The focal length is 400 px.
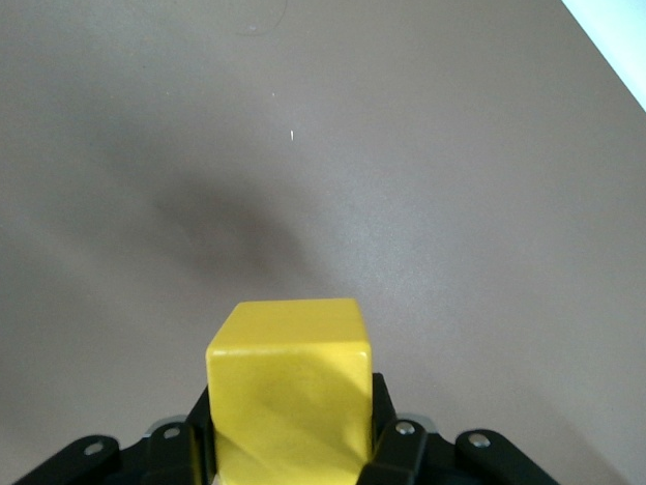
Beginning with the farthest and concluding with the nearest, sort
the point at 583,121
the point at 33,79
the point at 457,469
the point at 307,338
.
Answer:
the point at 583,121 > the point at 33,79 > the point at 307,338 > the point at 457,469

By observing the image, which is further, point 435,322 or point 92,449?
point 435,322

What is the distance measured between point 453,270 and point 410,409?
112 millimetres

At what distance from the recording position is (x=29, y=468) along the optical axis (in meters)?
0.29

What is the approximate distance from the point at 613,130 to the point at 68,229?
0.40 metres

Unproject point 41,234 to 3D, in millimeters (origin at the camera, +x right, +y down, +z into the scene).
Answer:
(-196, -5, 278)

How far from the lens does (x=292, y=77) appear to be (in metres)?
0.28

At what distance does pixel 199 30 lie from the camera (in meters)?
0.27

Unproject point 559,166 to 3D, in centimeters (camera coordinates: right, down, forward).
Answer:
(17.7, -5.7, 29.7)

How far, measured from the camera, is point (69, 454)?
0.338 feet

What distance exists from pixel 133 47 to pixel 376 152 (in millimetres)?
181

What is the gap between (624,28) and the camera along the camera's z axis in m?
0.29

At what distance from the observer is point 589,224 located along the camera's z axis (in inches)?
11.88

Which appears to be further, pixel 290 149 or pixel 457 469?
pixel 290 149

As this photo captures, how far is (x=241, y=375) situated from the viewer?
0.12 m

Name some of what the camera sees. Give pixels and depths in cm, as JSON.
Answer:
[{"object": "small bright yellow cube", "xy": [291, 405], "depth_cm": 11.8}]

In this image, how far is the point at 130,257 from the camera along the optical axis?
283mm

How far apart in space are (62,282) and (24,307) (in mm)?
33
